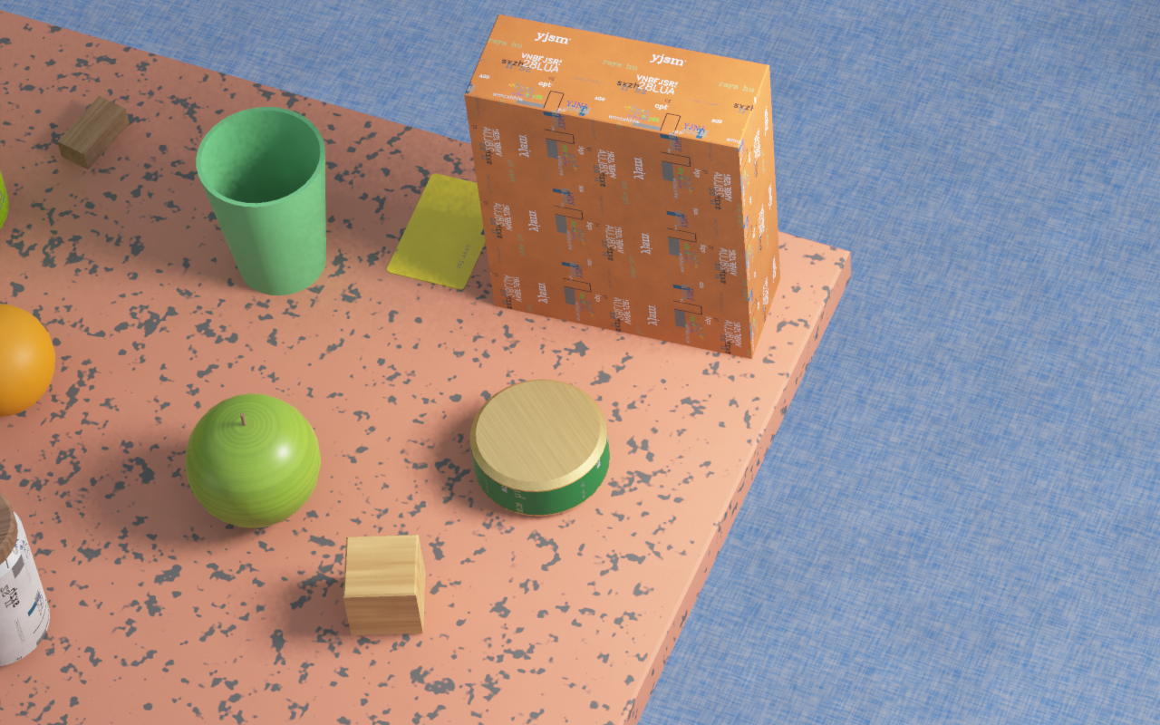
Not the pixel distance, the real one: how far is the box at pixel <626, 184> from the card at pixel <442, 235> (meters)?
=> 0.22 m
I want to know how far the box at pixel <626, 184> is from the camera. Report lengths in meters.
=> 2.45 m
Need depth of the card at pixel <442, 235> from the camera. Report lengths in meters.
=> 2.64 m
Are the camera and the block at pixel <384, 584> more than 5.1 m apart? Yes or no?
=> no
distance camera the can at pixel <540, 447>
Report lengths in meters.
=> 2.49 m
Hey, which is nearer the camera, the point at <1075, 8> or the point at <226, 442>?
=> the point at <226, 442>
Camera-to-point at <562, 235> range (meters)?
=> 2.51 m
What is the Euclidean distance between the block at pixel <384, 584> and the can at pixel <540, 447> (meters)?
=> 0.14 m
